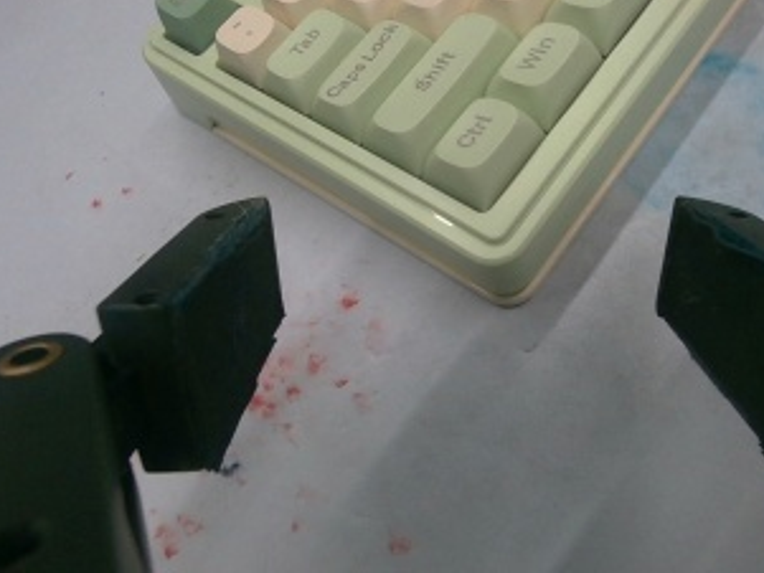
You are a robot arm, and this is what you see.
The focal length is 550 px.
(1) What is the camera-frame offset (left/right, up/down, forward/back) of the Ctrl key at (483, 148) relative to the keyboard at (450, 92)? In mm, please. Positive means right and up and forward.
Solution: (7, -14, -9)
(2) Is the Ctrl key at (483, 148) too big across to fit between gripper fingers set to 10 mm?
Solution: Yes.
